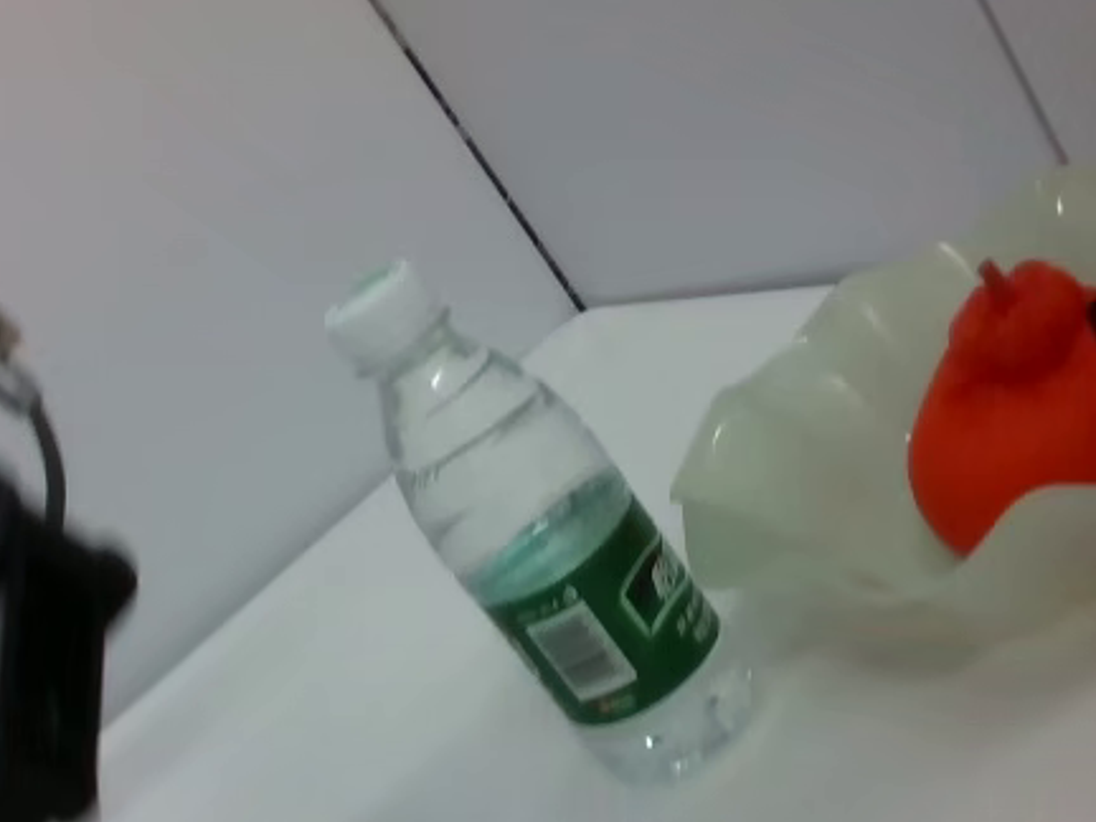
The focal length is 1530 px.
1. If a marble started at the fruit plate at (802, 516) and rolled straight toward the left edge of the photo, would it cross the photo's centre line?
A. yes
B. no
A
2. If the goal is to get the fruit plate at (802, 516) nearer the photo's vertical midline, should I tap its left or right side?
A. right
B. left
A
